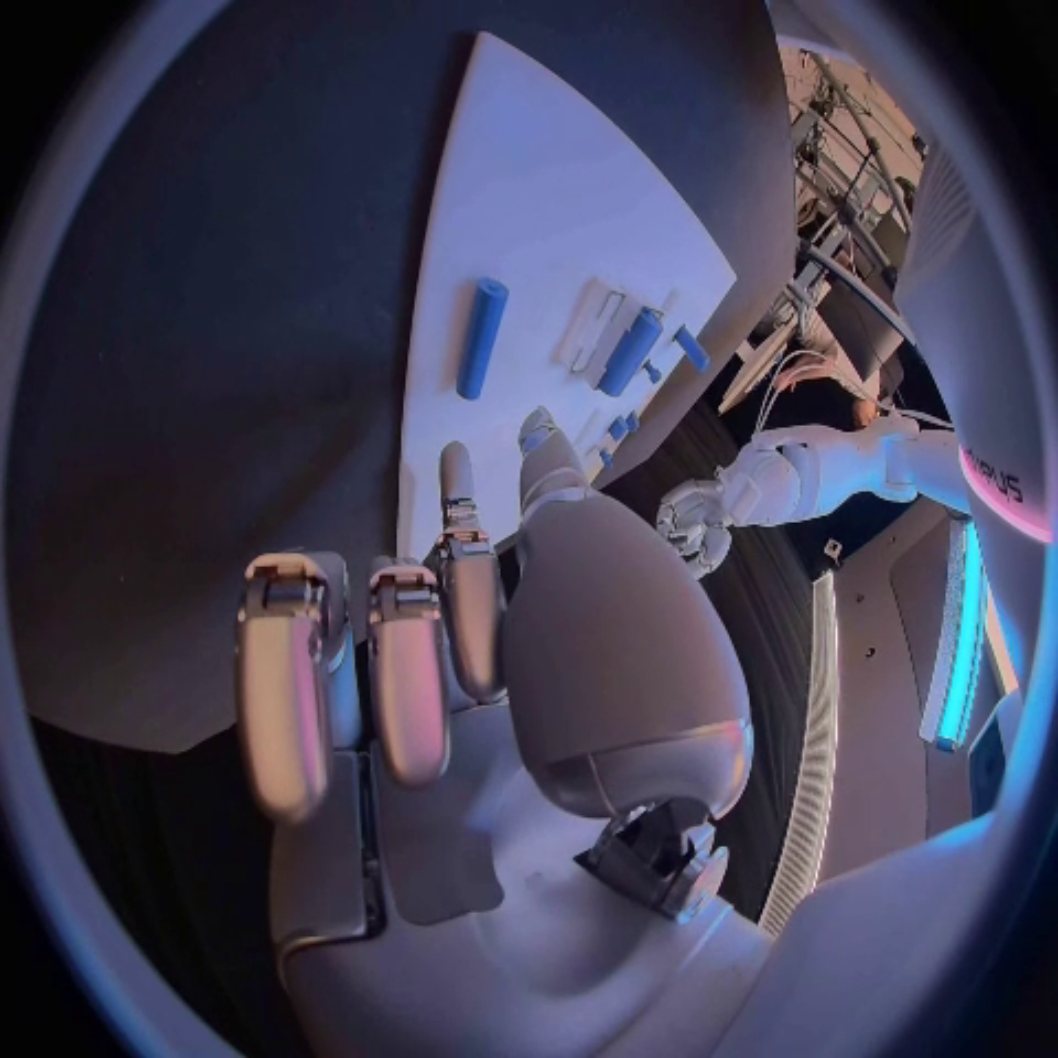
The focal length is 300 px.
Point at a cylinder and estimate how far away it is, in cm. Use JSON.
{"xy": [483, 338], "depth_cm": 12.2}
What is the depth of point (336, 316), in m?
0.089
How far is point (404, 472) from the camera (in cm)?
18.1
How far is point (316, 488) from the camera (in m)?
0.139
